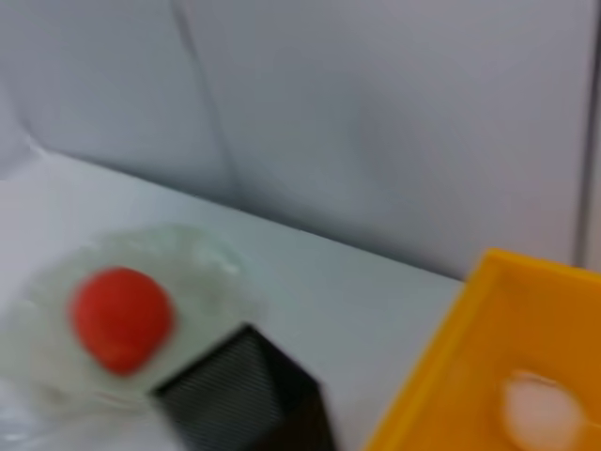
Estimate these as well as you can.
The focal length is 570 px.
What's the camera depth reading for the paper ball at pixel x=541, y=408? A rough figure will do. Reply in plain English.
Looks like 0.37 m.

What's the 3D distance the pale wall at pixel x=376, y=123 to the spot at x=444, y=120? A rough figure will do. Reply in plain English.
It's about 0.07 m.

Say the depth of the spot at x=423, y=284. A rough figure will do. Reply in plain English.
Around 0.52 m.

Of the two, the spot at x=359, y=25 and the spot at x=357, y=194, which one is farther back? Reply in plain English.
The spot at x=357, y=194 is deeper.

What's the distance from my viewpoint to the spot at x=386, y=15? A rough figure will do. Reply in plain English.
The camera is 0.41 m from the spot at x=386, y=15.

